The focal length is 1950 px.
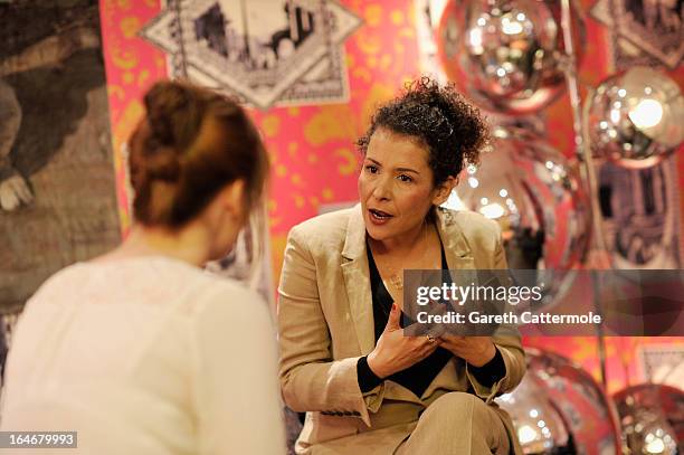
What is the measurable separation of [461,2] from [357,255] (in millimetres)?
1751

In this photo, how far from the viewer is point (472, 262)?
184 inches

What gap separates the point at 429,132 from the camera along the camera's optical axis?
4.52 metres

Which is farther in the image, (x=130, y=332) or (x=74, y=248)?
(x=74, y=248)

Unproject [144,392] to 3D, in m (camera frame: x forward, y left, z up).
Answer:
(2.42, 0.24, -0.20)

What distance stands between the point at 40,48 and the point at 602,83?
2.00 m

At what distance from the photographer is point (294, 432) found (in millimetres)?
5801

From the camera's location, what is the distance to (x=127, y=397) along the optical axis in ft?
7.95

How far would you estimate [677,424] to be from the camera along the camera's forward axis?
587cm

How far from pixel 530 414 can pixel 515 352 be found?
0.99 metres

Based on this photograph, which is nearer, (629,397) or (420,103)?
(420,103)

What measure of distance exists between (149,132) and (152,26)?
14.5 ft

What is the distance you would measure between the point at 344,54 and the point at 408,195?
9.28 ft

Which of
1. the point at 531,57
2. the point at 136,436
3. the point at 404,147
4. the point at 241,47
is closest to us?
the point at 136,436

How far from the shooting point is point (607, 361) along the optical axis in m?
7.64

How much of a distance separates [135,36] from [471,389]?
296cm

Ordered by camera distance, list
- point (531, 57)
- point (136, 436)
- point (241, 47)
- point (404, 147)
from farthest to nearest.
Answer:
point (241, 47)
point (531, 57)
point (404, 147)
point (136, 436)

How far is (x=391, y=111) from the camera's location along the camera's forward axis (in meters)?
4.58

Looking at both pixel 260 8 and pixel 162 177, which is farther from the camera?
pixel 260 8

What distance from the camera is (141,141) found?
8.94 ft

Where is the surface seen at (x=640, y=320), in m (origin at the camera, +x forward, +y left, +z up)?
(4.79, -0.73, -0.23)

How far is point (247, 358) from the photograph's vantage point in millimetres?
2486

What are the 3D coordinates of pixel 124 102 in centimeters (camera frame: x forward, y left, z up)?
(703, 78, 45)
